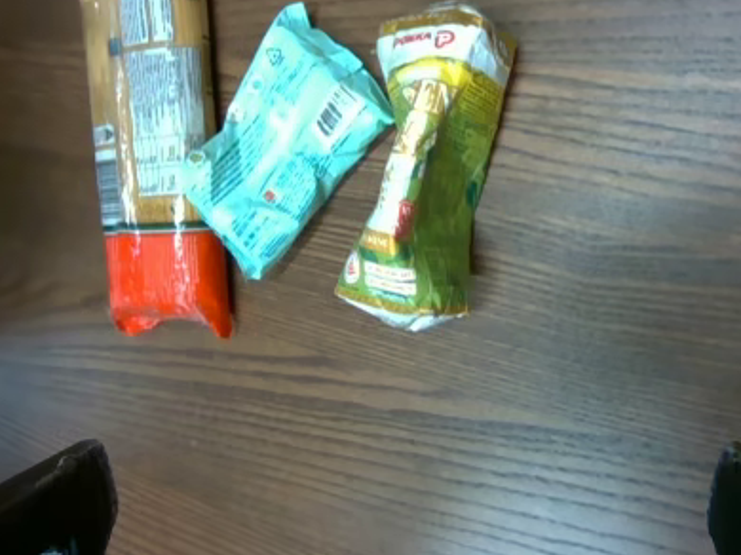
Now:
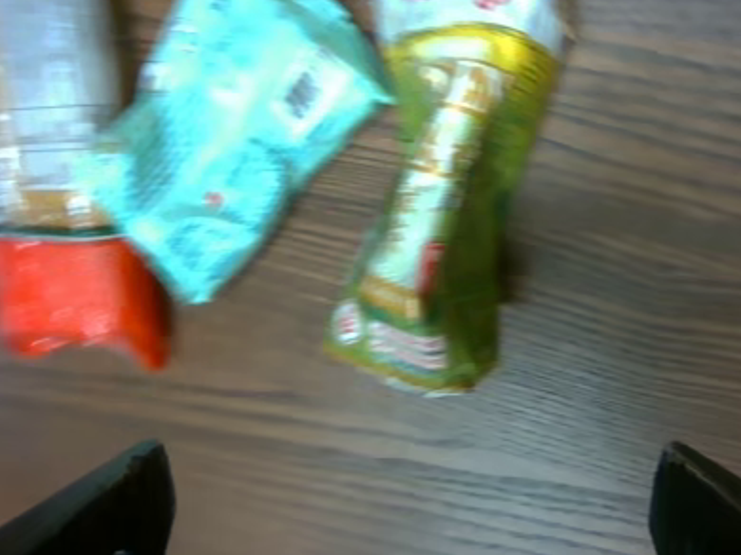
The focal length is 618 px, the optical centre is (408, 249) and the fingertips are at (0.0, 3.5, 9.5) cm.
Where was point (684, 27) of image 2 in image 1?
[595, 61]
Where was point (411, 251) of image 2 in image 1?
[389, 208]
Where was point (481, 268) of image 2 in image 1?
[452, 235]
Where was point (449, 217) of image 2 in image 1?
[415, 183]
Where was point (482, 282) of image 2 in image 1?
[451, 243]
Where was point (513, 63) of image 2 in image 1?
[458, 81]
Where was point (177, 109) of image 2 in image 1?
[245, 132]
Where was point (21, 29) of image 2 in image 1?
[149, 84]
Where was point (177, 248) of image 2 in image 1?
[240, 230]
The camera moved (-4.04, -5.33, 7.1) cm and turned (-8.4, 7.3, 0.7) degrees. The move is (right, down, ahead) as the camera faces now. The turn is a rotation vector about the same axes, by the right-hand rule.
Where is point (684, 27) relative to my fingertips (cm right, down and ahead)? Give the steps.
Match in image 1: (595, 61)
Lens distortion: small
Corrected for the turn = (595, 61) rotated by (8.4, -7.3, -0.7) degrees = (517, -38)
Parallax in x = 517 − 684 = -167 px
Pixels from centre = 517 − 408 = 109 px
Depth = (focal length × move right − pixels from centre × move ahead) / parallax = (618 × (-4.04) − 109 × 7.1) / (-167) = (-2496.72 − 773.9) / (-167) = -3270.62 / (-167) = 19.6 cm
Right of the camera ≈ 8.9 cm
Down from the camera ≈ -7.1 cm
Offset = (right, down, depth) − fingertips = (8.9, -7.1, 19.6) − (0.0, 3.5, 9.5) = (8.9, -10.6, 10.1) cm
Is that point where the fingertips would close? no
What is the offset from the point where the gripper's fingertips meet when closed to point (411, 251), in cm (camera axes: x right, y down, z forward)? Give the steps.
Match in image 1: (389, 208)
Lens distortion: small
Corrected for the turn = (389, 208) rotated by (8.4, -7.3, -0.7) degrees = (307, 115)
Parallax in y = 115 − 251 = -136 px
Pixels from centre = 115 − 249 = -134 px
Depth = (focal length × move down − pixels from centre × move ahead) / parallax = (618 × (-5.33) − (-134) × 7.1) / (-136) = (-3293.94 − (-951.4)) / (-136) = -2342.54 / (-136) = 17.2 cm
Right of the camera = (x − centre x) × depth / focal length = (411 − 408) × 17.2 / 618 = 0.1 cm
Down from the camera = (y − centre y) × depth / focal length = (251 − 249) × 17.2 / 618 = 0.1 cm
Offset = (right, down, depth) − fingertips = (0.1, 0.1, 17.2) − (0.0, 3.5, 9.5) = (0.1, -3.4, 7.7) cm
Is that point where the fingertips would close? no
